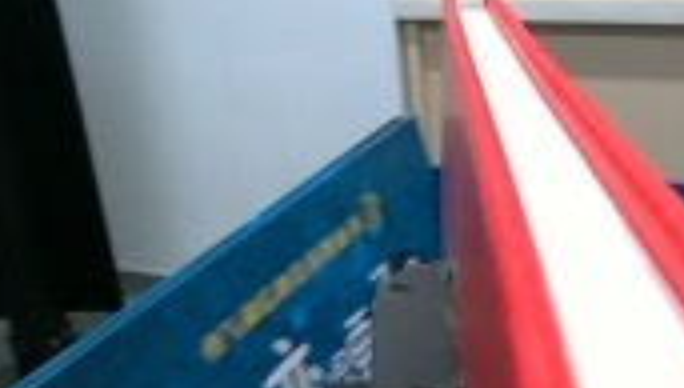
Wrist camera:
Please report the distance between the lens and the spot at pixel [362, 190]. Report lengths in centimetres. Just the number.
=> 32.2
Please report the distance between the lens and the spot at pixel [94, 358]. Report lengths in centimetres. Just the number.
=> 21.7
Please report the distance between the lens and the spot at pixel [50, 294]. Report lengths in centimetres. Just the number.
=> 177.1
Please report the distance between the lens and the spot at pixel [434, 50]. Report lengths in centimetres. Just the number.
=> 153.8
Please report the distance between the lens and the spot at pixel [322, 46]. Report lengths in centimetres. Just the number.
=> 162.1
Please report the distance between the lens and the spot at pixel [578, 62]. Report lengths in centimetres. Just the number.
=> 144.1
